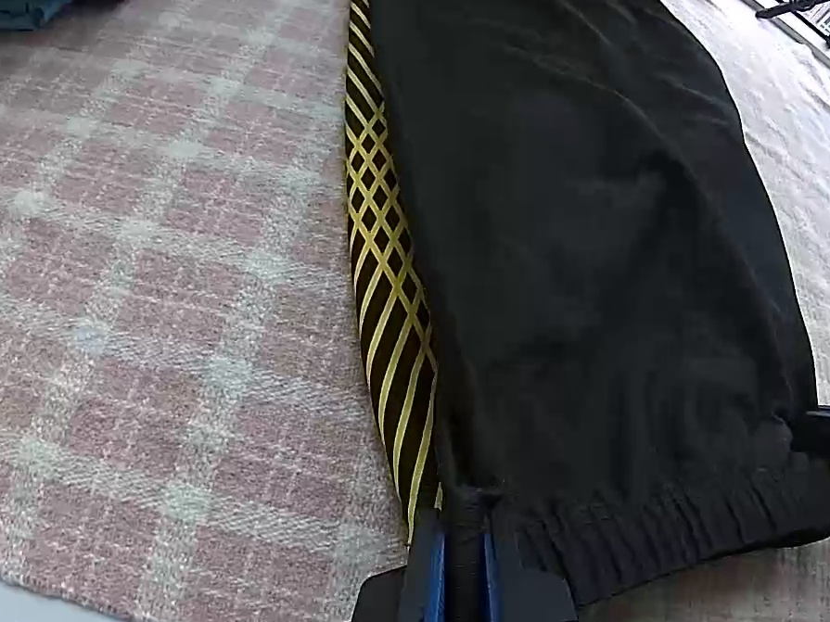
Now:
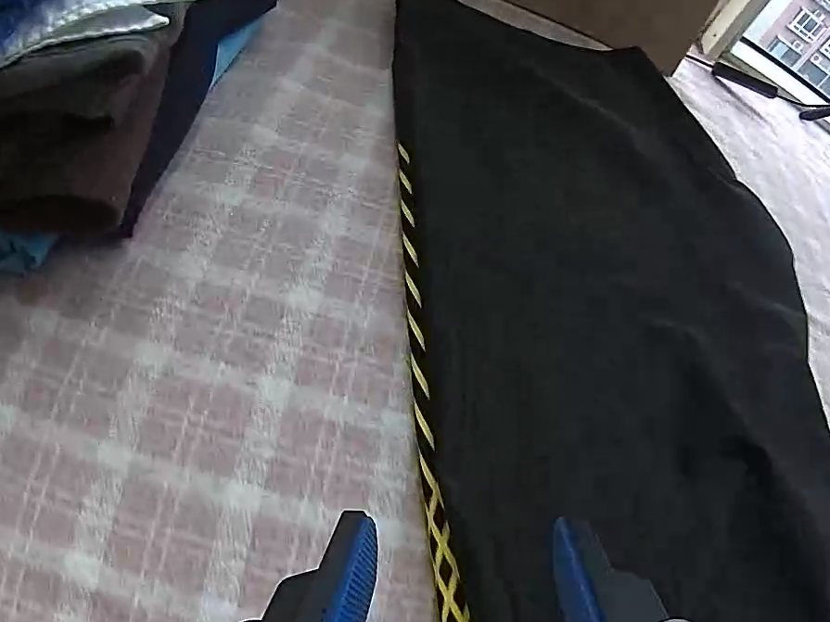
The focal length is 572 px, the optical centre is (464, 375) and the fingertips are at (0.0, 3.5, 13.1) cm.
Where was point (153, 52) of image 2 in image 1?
out of view
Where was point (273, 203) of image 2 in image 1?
out of view
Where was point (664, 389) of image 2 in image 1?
[591, 129]
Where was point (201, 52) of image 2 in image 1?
out of view
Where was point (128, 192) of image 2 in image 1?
out of view
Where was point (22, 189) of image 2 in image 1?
out of view
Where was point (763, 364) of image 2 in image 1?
[693, 125]
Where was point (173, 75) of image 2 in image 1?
out of view
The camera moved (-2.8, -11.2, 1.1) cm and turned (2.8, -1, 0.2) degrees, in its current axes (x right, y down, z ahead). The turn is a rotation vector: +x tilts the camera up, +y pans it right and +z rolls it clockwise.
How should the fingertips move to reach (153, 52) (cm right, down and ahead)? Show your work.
In image 1: out of view, so can't triangulate
Depth ~ 13.5 cm
Right of the camera ~ -9.5 cm
Down from the camera ~ -9.9 cm
From the fingertips = (right, down, depth) - fingertips = (-9.5, -9.9, 13.5) - (0.0, 3.5, 13.1) = (-9.5, -13.4, 0.4) cm
Is that point where the fingertips would close? no
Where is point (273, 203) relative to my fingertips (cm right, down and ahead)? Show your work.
In image 1: out of view, so can't triangulate
Depth ~ 22.5 cm
Right of the camera ~ -8.1 cm
Down from the camera ~ -7.3 cm
From the fingertips = (right, down, depth) - fingertips = (-8.1, -7.3, 22.5) - (0.0, 3.5, 13.1) = (-8.1, -10.8, 9.4) cm
Is that point where the fingertips would close? no
